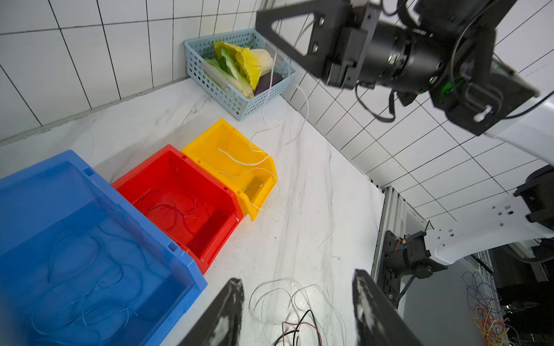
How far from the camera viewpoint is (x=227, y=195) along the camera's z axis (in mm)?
348

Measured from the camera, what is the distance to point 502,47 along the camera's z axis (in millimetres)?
434

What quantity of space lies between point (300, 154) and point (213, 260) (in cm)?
36.4

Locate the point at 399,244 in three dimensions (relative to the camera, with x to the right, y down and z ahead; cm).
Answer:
(35.8, 21.1, 62.0)

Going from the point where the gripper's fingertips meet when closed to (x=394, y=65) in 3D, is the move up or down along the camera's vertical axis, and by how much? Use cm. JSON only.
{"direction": "up", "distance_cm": 14.3}

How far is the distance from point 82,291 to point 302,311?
0.35m

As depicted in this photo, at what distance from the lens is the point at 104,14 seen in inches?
12.14

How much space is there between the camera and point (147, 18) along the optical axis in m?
0.37

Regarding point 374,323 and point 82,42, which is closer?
point 374,323

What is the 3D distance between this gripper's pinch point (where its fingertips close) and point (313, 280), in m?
0.39

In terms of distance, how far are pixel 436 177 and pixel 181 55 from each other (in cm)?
83.1

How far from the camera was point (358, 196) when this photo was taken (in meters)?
0.65

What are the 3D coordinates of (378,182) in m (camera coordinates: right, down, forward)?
(0.356, 0.030, 0.759)

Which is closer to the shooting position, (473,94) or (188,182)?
(473,94)

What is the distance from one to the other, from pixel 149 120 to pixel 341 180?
1.778ft

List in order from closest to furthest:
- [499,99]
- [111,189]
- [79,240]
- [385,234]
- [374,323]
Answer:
[374,323] → [499,99] → [111,189] → [79,240] → [385,234]

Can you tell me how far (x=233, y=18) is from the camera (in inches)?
21.95

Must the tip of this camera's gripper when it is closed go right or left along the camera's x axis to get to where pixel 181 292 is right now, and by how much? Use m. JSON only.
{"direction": "left", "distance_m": 0.168}

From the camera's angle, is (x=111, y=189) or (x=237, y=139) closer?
(x=111, y=189)

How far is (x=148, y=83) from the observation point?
45.9 cm

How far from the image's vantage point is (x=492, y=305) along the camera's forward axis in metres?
0.72

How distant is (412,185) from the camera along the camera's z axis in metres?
0.70

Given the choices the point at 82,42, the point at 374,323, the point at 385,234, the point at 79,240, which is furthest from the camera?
the point at 385,234

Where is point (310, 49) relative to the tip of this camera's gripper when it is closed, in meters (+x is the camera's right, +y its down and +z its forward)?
(0.021, -0.155, 0.079)

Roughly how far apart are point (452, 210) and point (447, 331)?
35.1cm

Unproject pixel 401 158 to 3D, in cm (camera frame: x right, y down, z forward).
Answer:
(39.4, -4.9, 66.9)

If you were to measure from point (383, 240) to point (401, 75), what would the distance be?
0.53m
